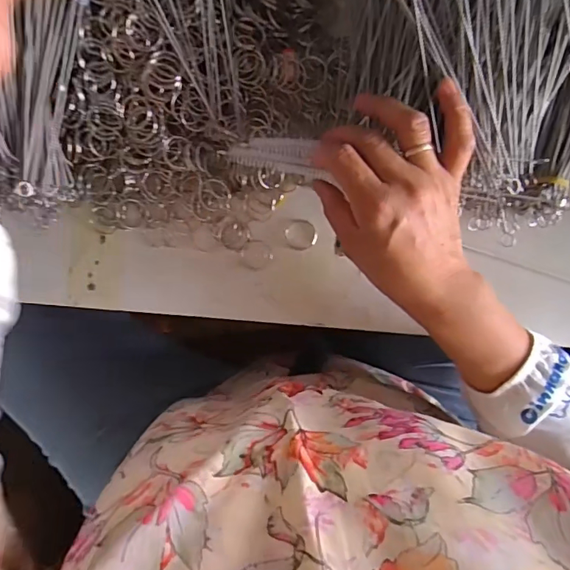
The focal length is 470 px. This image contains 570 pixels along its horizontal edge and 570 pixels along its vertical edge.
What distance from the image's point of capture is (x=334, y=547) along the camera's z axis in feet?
0.625

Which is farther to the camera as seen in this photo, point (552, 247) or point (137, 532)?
point (552, 247)

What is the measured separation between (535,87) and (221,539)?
0.302 m

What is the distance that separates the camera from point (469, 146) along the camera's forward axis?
277 mm

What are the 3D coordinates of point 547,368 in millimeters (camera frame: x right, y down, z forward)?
(166, 53, 298)

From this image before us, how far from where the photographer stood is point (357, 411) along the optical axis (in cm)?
27.3

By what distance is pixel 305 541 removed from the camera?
0.625 ft

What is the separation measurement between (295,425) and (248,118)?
9.03 inches

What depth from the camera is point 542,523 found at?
0.679 ft

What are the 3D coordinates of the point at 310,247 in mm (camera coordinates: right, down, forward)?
(20, -30, 371)

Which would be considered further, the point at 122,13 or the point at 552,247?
the point at 552,247

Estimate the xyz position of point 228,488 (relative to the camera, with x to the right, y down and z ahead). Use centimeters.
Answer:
(-2.6, 9.5, 22.2)

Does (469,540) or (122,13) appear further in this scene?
(122,13)

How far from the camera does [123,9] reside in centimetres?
32.3

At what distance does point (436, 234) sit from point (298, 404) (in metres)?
0.134

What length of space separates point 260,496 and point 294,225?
20.9 centimetres

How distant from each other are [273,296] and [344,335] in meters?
0.106

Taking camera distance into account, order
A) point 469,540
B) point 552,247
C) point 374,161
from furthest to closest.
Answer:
1. point 552,247
2. point 374,161
3. point 469,540

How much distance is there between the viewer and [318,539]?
0.627ft

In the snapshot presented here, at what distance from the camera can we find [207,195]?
36.5cm

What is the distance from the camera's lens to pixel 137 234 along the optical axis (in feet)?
1.254

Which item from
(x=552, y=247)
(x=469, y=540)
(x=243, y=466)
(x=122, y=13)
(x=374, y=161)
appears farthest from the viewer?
(x=552, y=247)

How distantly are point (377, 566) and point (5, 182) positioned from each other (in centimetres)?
35.2
